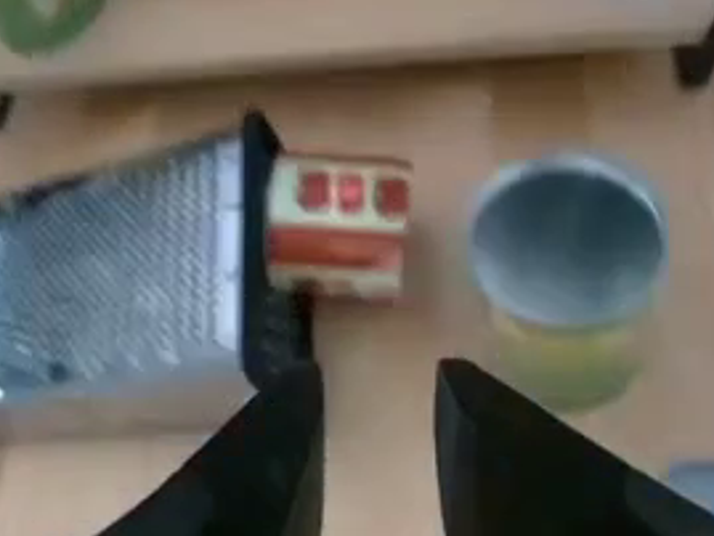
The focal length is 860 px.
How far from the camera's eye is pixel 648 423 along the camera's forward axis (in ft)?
1.180

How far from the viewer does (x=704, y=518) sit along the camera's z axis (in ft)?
0.227

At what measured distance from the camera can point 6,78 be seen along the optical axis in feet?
1.509

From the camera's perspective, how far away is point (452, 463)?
95mm

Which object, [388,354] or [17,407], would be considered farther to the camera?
[388,354]

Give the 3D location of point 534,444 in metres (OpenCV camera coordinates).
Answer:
(0.016, 0.016, 0.082)

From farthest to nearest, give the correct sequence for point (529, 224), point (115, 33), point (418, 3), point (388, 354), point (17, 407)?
point (115, 33), point (418, 3), point (388, 354), point (17, 407), point (529, 224)

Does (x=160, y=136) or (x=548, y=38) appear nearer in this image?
(x=548, y=38)

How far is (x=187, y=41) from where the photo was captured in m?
0.445

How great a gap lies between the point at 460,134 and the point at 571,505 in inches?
15.02

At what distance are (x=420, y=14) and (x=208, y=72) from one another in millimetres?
113

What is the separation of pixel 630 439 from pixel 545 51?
0.592ft

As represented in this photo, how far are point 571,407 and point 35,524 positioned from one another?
0.245 m

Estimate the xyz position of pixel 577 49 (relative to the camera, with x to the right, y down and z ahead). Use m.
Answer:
(0.102, -0.103, 0.408)

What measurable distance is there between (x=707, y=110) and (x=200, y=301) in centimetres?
25.8

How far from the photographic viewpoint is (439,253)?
16.21 inches

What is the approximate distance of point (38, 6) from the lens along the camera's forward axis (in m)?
0.432

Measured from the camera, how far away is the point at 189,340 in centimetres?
33.3

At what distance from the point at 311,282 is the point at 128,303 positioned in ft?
0.256

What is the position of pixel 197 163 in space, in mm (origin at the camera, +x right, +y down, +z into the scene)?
(-70, -46, 373)

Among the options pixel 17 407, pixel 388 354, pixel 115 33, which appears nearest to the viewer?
pixel 17 407

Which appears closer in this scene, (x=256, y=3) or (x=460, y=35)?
(x=460, y=35)

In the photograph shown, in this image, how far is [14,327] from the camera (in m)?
0.365
